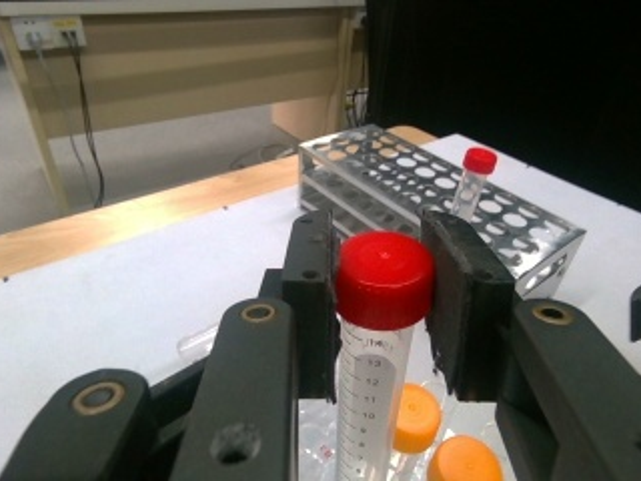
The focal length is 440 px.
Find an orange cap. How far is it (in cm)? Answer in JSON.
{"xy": [463, 459], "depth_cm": 13.1}
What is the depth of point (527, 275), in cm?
29.2
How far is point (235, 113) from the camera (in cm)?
255.8
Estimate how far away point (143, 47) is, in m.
1.386
